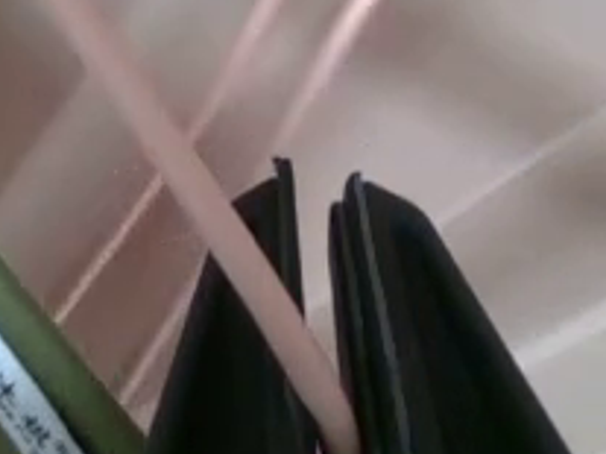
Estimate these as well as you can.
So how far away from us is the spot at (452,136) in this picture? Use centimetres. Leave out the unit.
62.5
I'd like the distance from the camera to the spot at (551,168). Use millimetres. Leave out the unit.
653
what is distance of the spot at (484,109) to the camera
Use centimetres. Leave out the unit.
60.5
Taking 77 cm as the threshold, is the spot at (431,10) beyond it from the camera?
no
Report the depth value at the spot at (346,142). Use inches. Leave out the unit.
24.8
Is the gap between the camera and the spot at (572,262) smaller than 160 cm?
yes
